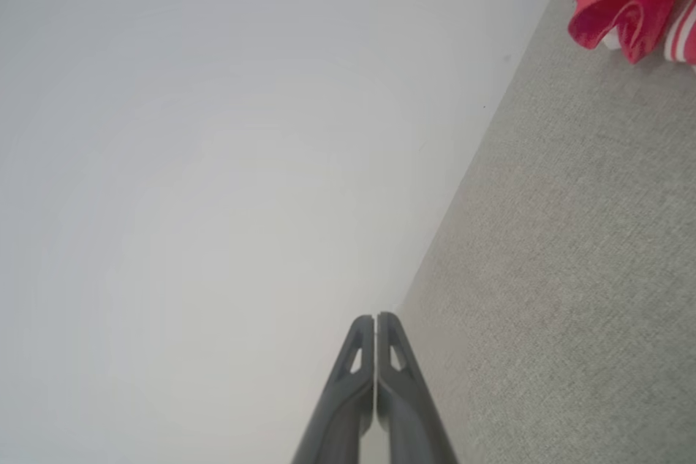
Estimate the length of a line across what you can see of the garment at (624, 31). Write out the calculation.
Actual size ≈ 4.2 cm
Edges: (569, 31), (662, 31)
Size in the image = 662 - 569 = 93 px
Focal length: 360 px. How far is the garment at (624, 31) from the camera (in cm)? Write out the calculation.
Depth = focal length * actual size / size in the image = 360 * 4.2 / 93 = 16.3 cm
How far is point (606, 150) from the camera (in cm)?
19.0
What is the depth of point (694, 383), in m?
0.126
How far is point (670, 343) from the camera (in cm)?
13.6
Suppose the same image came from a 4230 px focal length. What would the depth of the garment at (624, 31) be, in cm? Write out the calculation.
Depth = focal length * actual size / size in the image = 4230 * 4.2 / 93 = 191.0 cm
